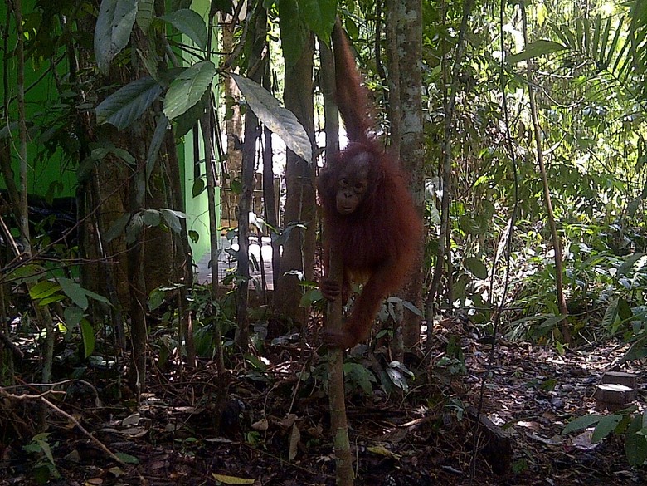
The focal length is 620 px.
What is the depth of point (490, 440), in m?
2.932
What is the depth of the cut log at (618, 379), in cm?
361.3
